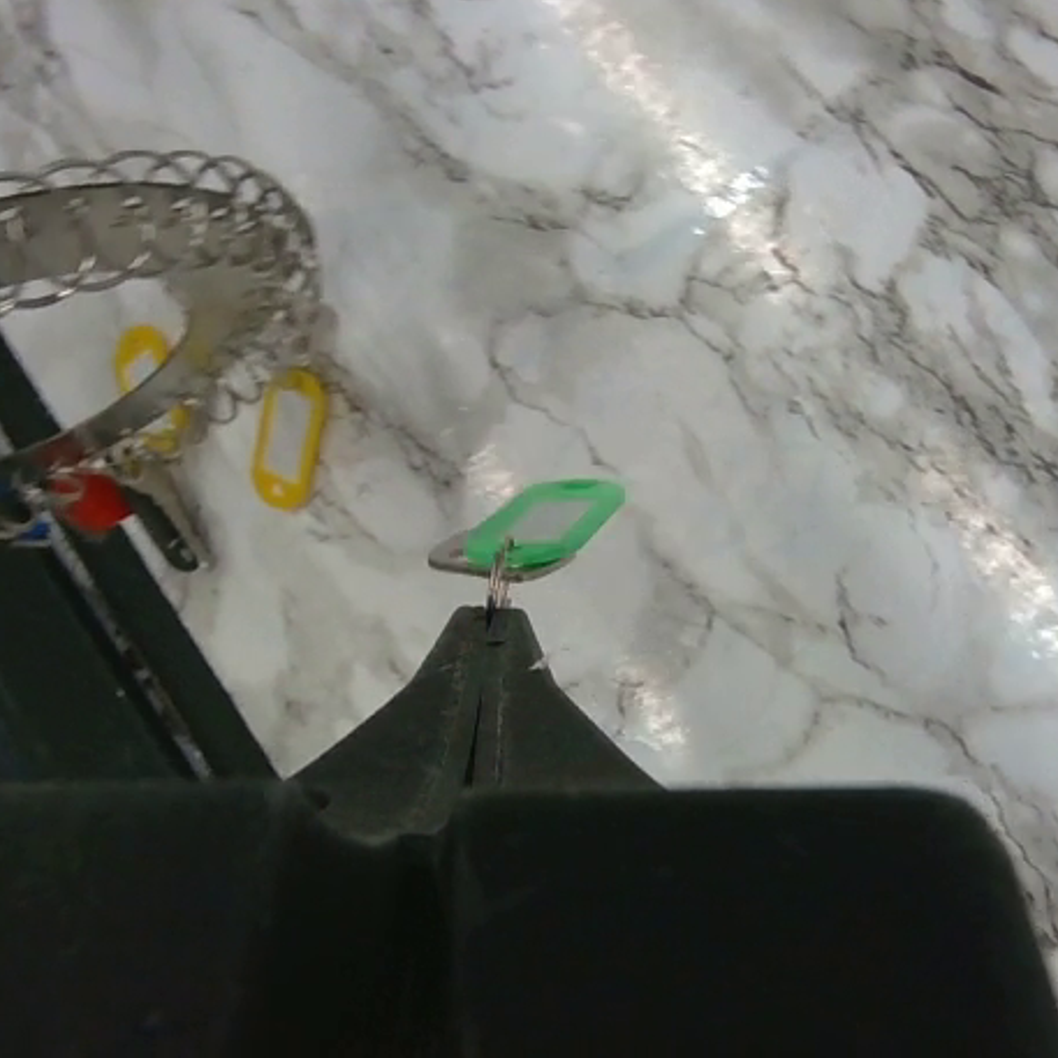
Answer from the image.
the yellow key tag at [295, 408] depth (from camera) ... 30.4 cm.
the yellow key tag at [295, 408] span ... 4.7 cm.
